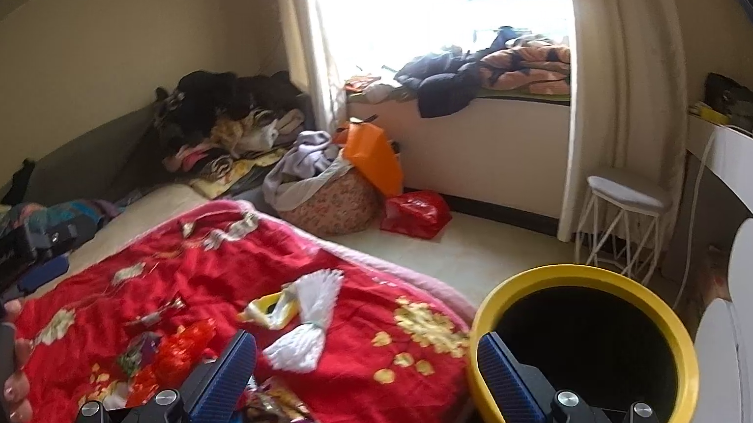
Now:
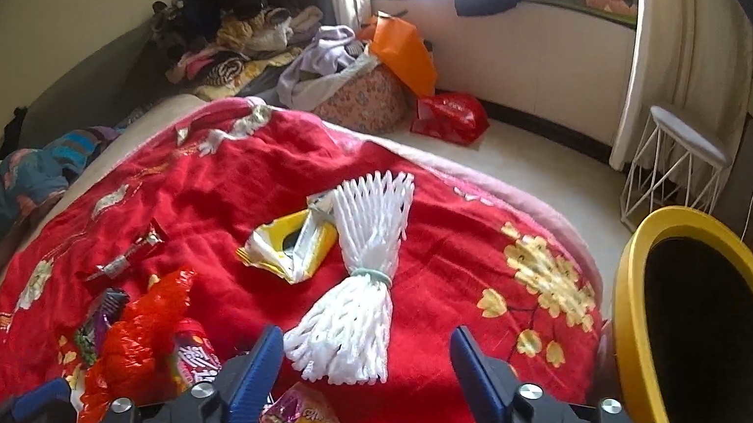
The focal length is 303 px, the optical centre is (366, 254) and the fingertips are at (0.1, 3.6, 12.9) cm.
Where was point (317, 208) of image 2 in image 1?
[288, 290]
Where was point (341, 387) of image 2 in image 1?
[291, 375]
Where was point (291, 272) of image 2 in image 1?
[270, 324]
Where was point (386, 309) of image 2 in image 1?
[319, 340]
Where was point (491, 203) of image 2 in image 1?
[395, 285]
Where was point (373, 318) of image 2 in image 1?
[311, 341]
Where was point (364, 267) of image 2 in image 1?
[310, 320]
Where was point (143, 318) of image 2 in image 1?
[184, 341]
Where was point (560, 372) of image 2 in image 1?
[428, 378]
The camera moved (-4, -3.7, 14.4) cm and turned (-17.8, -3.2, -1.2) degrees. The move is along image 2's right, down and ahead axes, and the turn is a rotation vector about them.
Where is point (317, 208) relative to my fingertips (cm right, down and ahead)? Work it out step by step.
In image 1: (288, 290)
Lens distortion: too large to triangulate
Depth ≈ 22.0 cm
Right of the camera = (x - centre x) × depth / focal length = (317 - 366) × 22.0 / 303 = -3.6 cm
Down from the camera = (y - centre y) × depth / focal length = (208 - 254) × 22.0 / 303 = -3.3 cm
Offset = (right, down, depth) - fingertips = (-3.6, -3.3, 22.0) - (0.1, 3.6, 12.9) = (-3.7, -6.9, 9.1) cm
Is that point where the fingertips would close? no
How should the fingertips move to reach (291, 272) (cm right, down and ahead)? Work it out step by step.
In image 1: (270, 324)
Lens distortion: too large to triangulate
Depth ≈ 17.7 cm
Right of the camera = (x - centre x) × depth / focal length = (291 - 366) × 17.7 / 303 = -4.4 cm
Down from the camera = (y - centre y) × depth / focal length = (272 - 254) × 17.7 / 303 = 1.1 cm
Offset = (right, down, depth) - fingertips = (-4.4, 1.1, 17.7) - (0.1, 3.6, 12.9) = (-4.5, -2.5, 4.8) cm
Is that point where the fingertips would close? no
